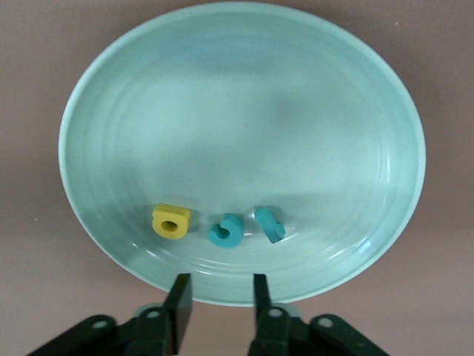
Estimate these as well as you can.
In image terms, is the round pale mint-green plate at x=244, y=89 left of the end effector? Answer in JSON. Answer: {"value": false}
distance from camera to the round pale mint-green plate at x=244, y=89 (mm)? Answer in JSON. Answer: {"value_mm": 148}
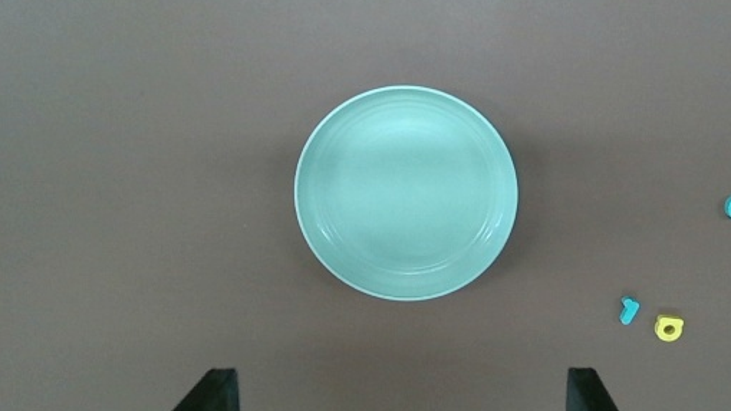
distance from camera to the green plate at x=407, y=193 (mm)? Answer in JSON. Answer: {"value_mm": 515}
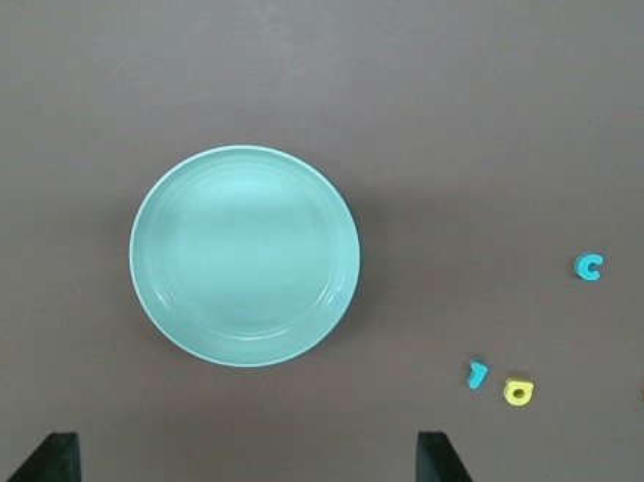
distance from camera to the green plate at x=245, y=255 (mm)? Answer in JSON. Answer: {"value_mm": 512}
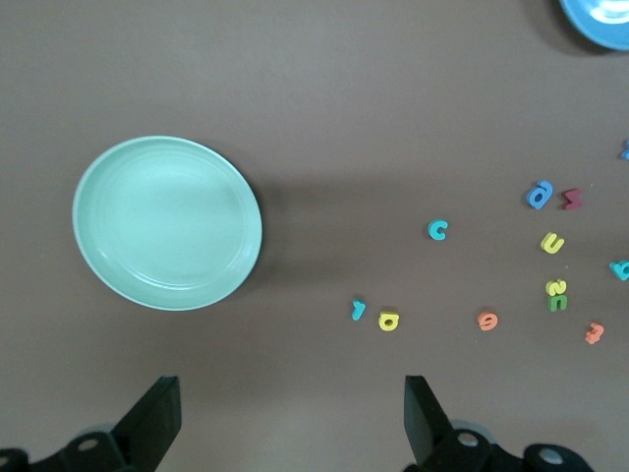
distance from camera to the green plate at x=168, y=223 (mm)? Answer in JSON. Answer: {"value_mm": 432}
